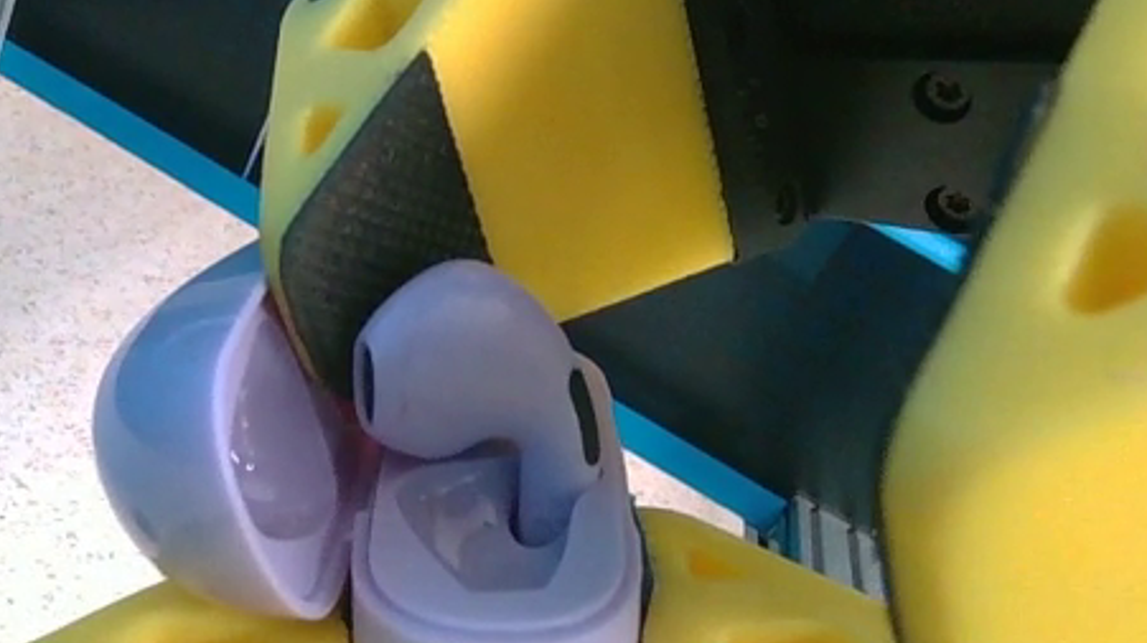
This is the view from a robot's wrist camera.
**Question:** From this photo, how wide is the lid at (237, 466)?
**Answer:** 1.8 cm

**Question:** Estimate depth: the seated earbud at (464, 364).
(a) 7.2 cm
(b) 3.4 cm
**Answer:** a

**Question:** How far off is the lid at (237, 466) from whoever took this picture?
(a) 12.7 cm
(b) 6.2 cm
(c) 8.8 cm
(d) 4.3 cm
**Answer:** b

